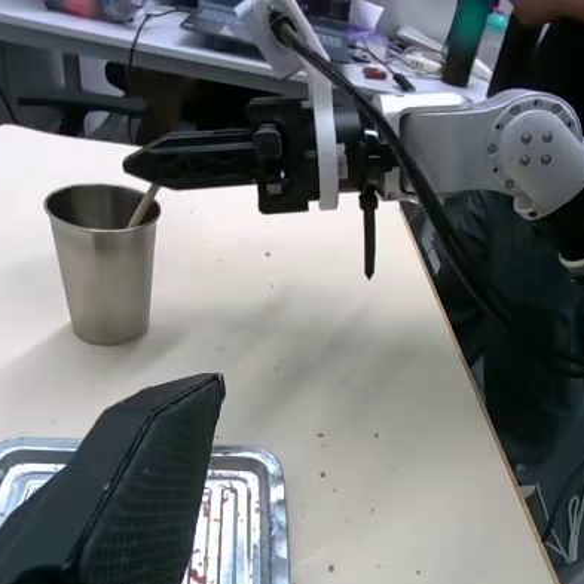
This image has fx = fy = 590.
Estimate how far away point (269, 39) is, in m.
0.315
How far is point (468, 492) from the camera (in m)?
0.329
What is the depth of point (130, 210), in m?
0.370
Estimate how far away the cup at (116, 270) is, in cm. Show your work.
Actual size: about 9.9 cm
Opposite edges: (97, 185), (132, 340)
Size in pixels = sqrt((132 - 97)^2 + (340 - 185)^2) = 159 px
Depth = focal length * actual size / size in pixels = 590 * 9.9 / 159 = 36.7 cm
